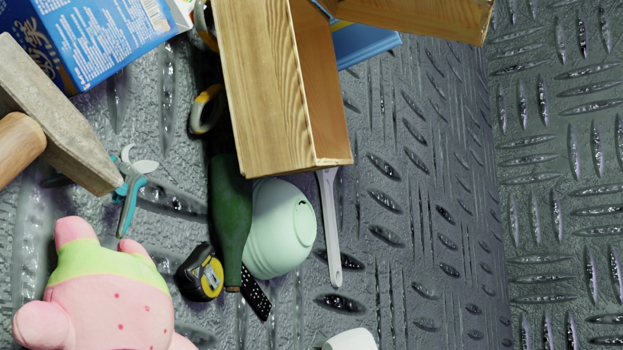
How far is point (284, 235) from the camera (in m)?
0.798
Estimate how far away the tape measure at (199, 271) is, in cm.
70.5
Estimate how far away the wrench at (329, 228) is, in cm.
105.5
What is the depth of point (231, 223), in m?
0.722
